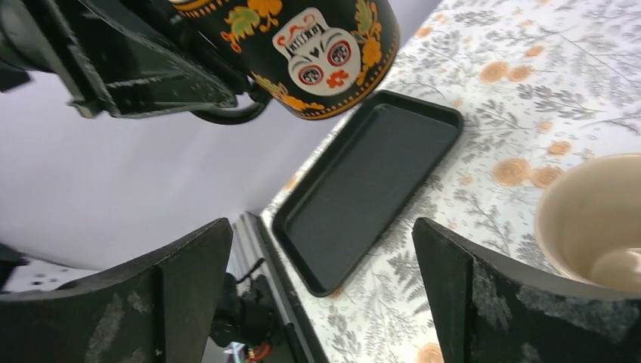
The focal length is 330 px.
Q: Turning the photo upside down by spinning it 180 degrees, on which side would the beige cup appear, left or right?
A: Left
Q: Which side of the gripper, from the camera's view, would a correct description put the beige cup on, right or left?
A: Right
